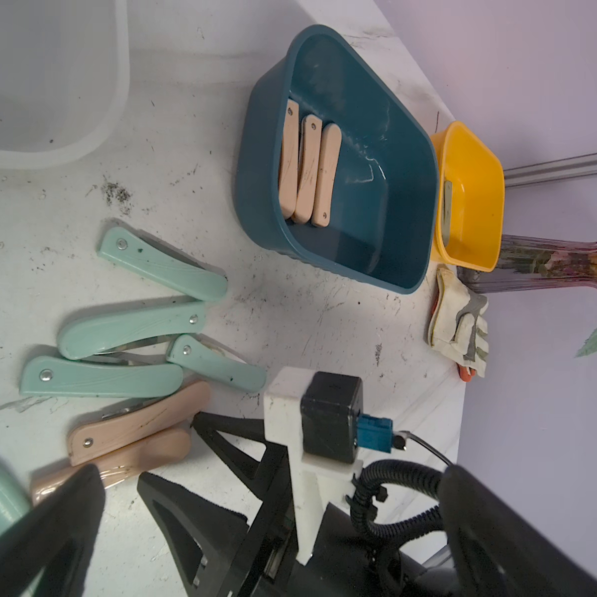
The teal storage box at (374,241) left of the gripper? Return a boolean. False
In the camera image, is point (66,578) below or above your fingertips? Point (66,578) appears below the fingertips in the camera image.
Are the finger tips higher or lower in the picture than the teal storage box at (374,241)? In the picture, the finger tips appear lower than the teal storage box at (374,241).
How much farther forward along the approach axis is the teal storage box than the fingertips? Estimated 33.5 centimetres.
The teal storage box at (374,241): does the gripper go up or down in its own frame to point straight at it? The gripper should go down.
